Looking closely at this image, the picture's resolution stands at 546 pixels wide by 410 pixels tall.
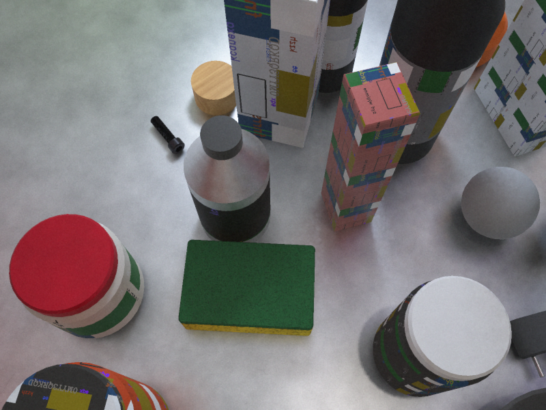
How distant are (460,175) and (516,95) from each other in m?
0.092

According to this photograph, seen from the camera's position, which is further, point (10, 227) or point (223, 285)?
point (10, 227)

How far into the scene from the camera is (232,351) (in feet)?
1.540

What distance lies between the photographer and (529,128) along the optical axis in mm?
508

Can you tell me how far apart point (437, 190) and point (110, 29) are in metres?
0.408

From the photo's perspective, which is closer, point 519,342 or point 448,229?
point 519,342

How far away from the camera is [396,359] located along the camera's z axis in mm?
389

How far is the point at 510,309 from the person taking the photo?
0.483 m

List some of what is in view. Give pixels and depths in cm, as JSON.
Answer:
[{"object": "bolt", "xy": [168, 136], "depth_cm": 54.3}, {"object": "jar", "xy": [442, 337], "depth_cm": 34.6}, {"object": "ball", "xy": [500, 203], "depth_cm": 45.8}, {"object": "sponge", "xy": [248, 288], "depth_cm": 45.7}]

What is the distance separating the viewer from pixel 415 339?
0.346m

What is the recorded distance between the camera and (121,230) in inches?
20.28

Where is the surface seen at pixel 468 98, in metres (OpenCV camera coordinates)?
(0.212, -0.116, 0.574)

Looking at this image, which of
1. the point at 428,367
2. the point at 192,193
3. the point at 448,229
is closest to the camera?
the point at 428,367

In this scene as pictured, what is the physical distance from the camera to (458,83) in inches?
16.73

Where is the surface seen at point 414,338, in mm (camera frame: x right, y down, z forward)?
(92, 87, 347)

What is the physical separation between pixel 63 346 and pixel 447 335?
0.327 meters

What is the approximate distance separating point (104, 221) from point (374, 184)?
26.4cm

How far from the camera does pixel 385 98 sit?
0.346 metres
